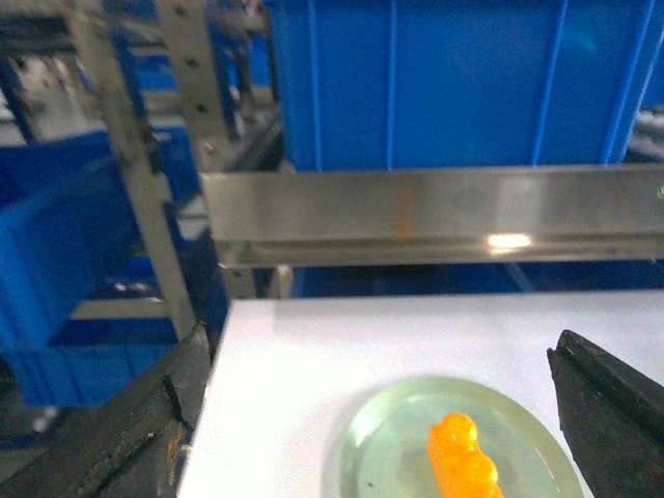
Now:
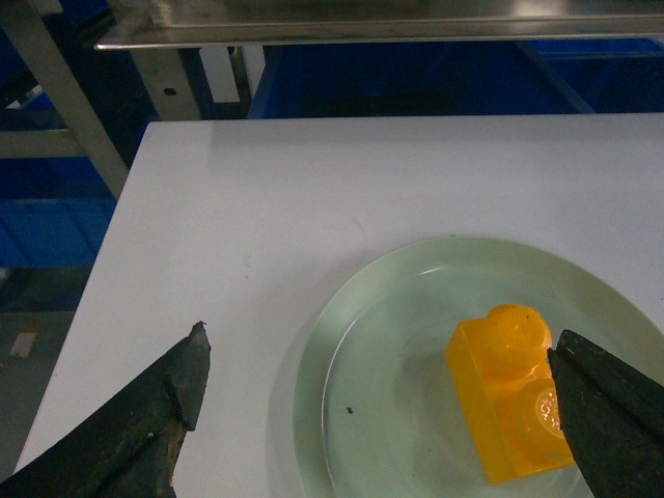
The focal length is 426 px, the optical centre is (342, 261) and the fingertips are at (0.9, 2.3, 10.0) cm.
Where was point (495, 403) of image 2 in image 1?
[451, 470]
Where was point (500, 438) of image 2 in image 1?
[456, 489]
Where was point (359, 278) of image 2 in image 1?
[372, 403]
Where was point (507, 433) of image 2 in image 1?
[459, 485]
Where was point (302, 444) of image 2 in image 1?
out of view
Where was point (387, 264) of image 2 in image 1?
[389, 395]
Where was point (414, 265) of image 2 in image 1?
[405, 395]
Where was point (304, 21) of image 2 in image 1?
[335, 250]
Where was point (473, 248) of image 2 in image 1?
[440, 384]
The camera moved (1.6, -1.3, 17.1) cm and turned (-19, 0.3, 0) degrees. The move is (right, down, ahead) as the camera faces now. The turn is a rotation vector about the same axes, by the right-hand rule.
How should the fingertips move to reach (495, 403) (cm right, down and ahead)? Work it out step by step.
In image 1: (451, 470)
Lens distortion: small
Corrected for the turn = (451, 470) rotated by (19, -0.3, 0) degrees = (438, 314)
Parallax in y = 314 − 403 = -89 px
Pixels from centre = 314 − 261 = 53 px
Depth = (focal length × move down − pixels from centre × move ahead) / parallax = (426 × (-1.3) − 53 × 17.1) / (-89) = (-553.8 − 906.3) / (-89) = -1460.1 / (-89) = 16.4 cm
Right of the camera = (x − centre x) × depth / focal length = (495 − 342) × 16.4 / 426 = 5.9 cm
Down from the camera = (y − centre y) × depth / focal length = (403 − 261) × 16.4 / 426 = 5.5 cm
From the fingertips = (right, down, depth) − fingertips = (5.9, 5.5, 16.4) − (0.9, 2.3, 10.0) = (5.0, 3.2, 6.4) cm
Between the fingers? no
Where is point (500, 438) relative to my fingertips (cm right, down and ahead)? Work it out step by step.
In image 1: (456, 489)
Lens distortion: small
Corrected for the turn = (456, 489) rotated by (19, -0.3, 0) degrees = (442, 329)
Parallax in y = 329 − 438 = -109 px
Pixels from centre = 329 − 261 = 68 px
Depth = (focal length × move down − pixels from centre × move ahead) / parallax = (426 × (-1.3) − 68 × 17.1) / (-109) = (-553.8 − 1162.8) / (-109) = -1716.6 / (-109) = 15.7 cm
Right of the camera = (x − centre x) × depth / focal length = (500 − 342) × 15.7 / 426 = 5.8 cm
Down from the camera = (y − centre y) × depth / focal length = (438 − 261) × 15.7 / 426 = 6.5 cm
From the fingertips = (right, down, depth) − fingertips = (5.8, 6.5, 15.7) − (0.9, 2.3, 10.0) = (4.9, 4.2, 5.7) cm
Between the fingers? no
